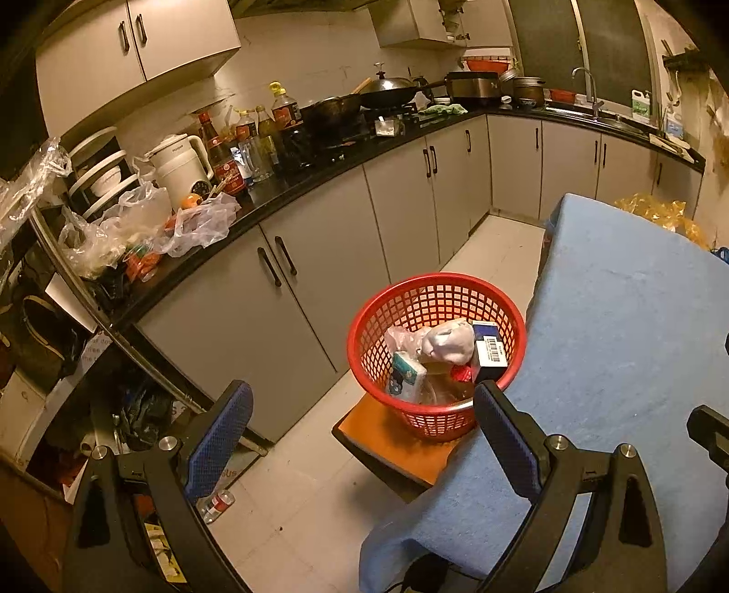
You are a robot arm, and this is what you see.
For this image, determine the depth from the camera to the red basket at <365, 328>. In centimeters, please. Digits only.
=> 35.5
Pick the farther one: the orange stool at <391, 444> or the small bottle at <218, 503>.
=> small bottle
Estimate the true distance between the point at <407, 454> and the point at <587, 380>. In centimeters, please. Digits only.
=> 27.4
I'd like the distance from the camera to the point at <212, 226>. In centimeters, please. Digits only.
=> 53.2
